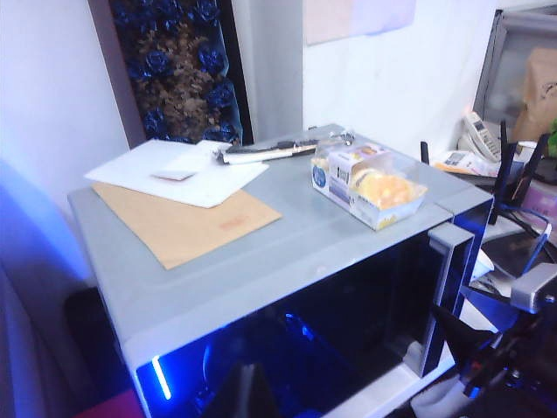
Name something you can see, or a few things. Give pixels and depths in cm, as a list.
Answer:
- microwave (288, 240): 42.6 cm

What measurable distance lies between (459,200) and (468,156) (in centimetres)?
69.6

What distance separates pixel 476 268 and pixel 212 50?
2.030ft

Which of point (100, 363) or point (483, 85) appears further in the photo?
point (483, 85)

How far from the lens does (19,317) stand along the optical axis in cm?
75.6

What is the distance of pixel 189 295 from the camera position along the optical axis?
361mm

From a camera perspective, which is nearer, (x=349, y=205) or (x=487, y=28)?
(x=349, y=205)

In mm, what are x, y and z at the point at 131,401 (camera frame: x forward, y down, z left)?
(708, 340, 259)

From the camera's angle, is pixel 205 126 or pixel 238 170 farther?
pixel 205 126

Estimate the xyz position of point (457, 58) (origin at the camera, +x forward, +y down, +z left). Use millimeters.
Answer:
(998, -380, -452)

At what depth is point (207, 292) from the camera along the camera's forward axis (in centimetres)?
36.5

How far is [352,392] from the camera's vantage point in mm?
555

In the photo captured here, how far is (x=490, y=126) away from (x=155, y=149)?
0.954m

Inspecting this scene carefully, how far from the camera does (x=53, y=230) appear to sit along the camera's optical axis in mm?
839

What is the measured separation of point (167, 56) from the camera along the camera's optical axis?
0.706 m

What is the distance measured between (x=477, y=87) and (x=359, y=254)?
39.91 inches

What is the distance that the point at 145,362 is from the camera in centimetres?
30.4

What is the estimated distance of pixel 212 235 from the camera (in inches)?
17.01
